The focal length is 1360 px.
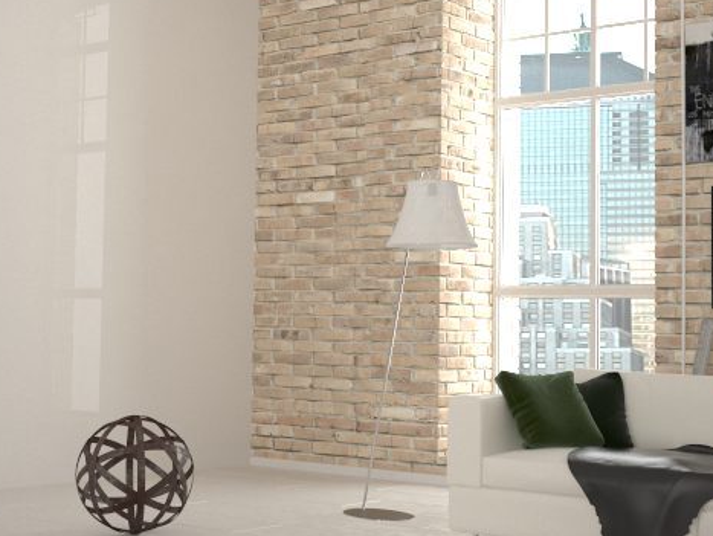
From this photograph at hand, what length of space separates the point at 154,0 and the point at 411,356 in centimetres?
287

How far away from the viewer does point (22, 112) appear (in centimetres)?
795

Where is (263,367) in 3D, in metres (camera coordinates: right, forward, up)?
(-0.66, 9.53, -0.69)

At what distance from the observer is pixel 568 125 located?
9.00m

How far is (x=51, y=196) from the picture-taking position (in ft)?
26.6

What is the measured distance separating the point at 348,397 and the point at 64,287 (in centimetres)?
207

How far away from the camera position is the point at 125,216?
863 centimetres

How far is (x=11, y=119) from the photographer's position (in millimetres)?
7883

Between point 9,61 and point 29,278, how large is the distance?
4.22ft

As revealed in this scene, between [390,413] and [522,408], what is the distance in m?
2.81

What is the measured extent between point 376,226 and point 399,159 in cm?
47

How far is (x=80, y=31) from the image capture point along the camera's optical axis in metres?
8.32

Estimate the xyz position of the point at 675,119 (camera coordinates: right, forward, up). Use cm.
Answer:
(179, 783, 84)

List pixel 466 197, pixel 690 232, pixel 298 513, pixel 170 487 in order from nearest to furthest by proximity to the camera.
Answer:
pixel 170 487
pixel 298 513
pixel 690 232
pixel 466 197

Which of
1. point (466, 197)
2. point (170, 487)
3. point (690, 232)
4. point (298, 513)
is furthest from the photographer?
point (466, 197)

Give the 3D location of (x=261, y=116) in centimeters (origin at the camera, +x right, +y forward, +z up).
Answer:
(-68, 965, 108)

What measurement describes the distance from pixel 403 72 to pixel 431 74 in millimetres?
217

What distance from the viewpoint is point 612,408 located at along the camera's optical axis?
6400 millimetres

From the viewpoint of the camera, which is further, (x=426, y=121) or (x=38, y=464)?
(x=426, y=121)

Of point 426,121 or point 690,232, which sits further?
point 426,121

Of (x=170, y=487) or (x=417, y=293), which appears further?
(x=417, y=293)

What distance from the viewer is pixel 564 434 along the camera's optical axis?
6.11 m

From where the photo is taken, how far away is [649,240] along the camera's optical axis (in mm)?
8630
